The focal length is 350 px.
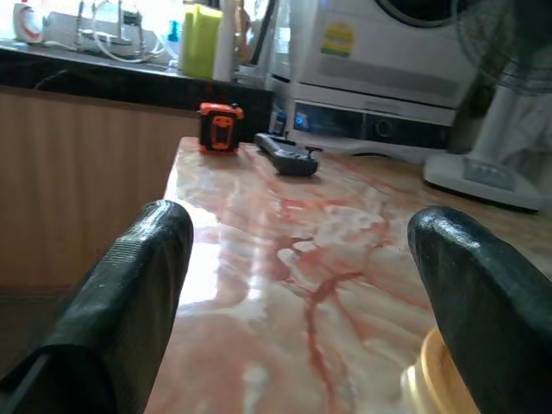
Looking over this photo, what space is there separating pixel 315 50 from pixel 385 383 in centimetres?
78.2

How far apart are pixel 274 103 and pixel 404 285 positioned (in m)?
0.781

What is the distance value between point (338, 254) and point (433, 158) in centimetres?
51.4

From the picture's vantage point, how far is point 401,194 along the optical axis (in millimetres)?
617

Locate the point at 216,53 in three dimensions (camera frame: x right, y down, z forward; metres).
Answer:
(-0.172, -0.414, 0.946)

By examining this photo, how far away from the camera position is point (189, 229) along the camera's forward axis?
0.324 feet

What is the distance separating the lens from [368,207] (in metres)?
0.527

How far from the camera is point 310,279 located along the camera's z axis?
1.064 feet

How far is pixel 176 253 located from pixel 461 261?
0.067 meters

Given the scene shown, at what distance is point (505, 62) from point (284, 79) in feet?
1.770

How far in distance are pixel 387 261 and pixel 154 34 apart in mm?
1158

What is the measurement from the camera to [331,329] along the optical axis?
0.267 metres

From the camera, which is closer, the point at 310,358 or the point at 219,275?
the point at 310,358

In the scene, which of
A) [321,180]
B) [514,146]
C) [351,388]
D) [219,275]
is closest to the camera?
[351,388]

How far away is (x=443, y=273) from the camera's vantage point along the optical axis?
0.275ft

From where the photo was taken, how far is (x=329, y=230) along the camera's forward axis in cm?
42.9

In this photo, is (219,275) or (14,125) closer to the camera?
(219,275)

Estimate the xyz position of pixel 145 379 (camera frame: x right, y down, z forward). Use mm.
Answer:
(-26, 35, 68)

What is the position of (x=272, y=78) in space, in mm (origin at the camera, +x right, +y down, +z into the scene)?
(-19, -387, 1060)

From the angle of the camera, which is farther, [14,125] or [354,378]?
[14,125]

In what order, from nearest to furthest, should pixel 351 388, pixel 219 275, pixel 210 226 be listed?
pixel 351 388
pixel 219 275
pixel 210 226

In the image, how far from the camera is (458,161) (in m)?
0.740

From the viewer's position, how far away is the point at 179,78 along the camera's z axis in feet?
3.021
